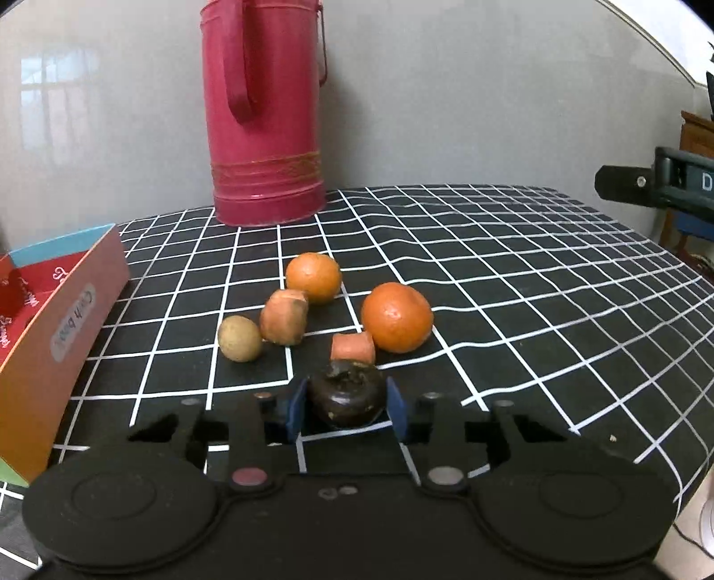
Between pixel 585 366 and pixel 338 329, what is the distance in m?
0.170

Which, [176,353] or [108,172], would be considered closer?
[176,353]

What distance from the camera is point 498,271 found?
28.3 centimetres

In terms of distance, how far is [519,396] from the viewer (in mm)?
163

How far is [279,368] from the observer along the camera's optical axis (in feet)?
0.612

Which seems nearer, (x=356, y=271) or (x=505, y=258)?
(x=356, y=271)

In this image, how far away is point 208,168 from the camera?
45.4 centimetres

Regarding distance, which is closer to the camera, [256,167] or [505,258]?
[505,258]

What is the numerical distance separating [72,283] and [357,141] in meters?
0.449

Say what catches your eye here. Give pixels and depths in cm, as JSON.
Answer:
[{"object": "tan round fruit", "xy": [239, 337], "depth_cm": 17.7}, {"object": "dark brown round fruit", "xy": [345, 395], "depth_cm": 13.3}, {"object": "tall red thermos", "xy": [263, 112], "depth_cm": 30.5}, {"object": "small orange chunk", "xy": [352, 346], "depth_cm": 16.6}, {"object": "red-lined box", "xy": [67, 312], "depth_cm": 16.2}]

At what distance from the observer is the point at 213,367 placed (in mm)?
186

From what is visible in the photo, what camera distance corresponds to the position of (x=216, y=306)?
24.0 centimetres

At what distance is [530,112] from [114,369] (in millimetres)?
742

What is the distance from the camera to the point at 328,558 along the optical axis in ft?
0.130

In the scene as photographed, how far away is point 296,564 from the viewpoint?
3.8 cm

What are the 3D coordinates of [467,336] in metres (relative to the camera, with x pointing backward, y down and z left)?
(-0.206, 0.022, -0.077)

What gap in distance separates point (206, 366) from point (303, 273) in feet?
0.288

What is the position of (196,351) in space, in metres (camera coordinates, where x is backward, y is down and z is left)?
(-0.198, 0.032, 0.099)
